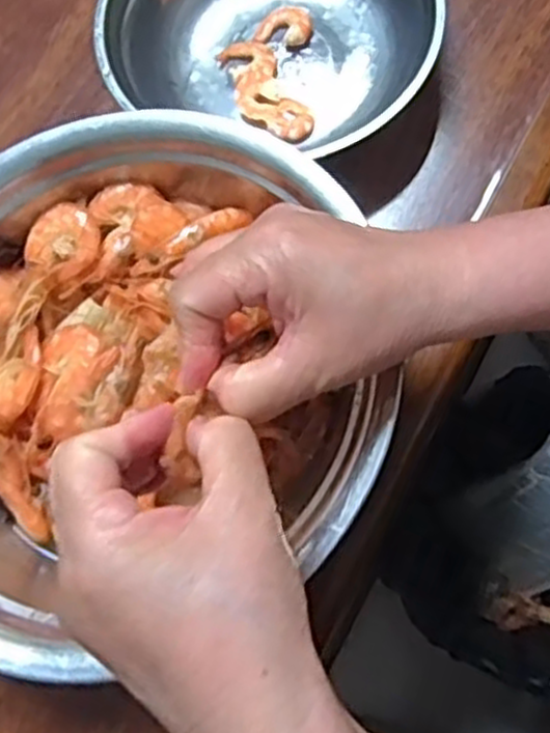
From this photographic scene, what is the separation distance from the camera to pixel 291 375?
31.8 centimetres

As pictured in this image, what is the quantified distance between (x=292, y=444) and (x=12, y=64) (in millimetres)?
315

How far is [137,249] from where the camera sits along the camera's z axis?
0.436m

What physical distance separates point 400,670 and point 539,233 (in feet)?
2.234

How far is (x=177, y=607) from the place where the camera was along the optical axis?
10.92 inches

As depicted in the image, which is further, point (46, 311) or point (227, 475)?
point (46, 311)

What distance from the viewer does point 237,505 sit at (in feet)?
0.975

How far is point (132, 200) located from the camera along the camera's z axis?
44.0 cm

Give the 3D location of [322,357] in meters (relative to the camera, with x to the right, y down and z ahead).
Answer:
(0.019, -0.006, 0.315)

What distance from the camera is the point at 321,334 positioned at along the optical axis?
12.28 inches

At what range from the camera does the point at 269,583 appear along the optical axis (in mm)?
286

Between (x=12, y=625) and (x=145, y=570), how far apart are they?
129 millimetres

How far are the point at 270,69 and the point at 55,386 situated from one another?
0.227 metres

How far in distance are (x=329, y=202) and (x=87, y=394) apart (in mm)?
148

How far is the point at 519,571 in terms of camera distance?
0.787 meters

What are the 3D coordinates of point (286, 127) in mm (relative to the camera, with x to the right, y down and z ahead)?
(7, -149, 478)

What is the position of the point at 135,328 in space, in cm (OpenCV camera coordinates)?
(-6.8, -2.3, 42.3)

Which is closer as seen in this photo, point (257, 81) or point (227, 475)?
point (227, 475)

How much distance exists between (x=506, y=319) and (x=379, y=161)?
7.61 inches

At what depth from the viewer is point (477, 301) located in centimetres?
31.8
